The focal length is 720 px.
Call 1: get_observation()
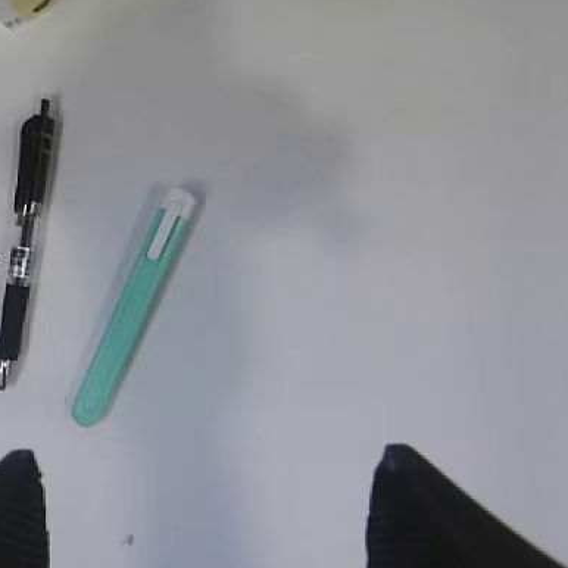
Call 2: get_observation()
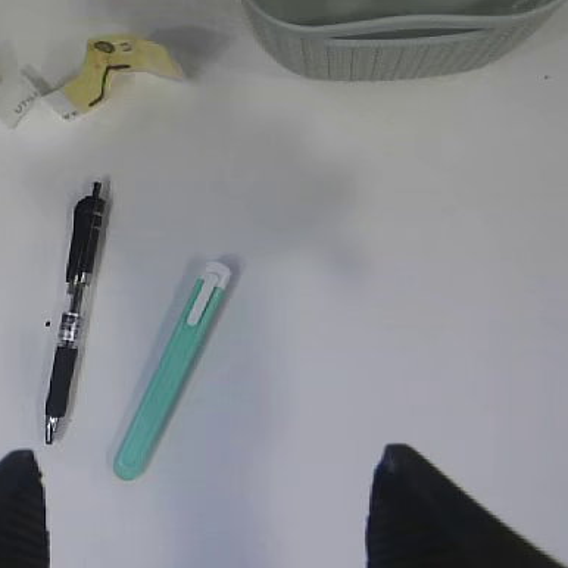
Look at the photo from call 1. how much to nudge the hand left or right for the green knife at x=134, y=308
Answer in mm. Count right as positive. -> -29
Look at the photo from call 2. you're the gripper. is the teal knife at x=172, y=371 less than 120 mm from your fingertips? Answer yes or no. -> No.
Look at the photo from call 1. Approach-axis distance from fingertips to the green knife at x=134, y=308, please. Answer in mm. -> 227
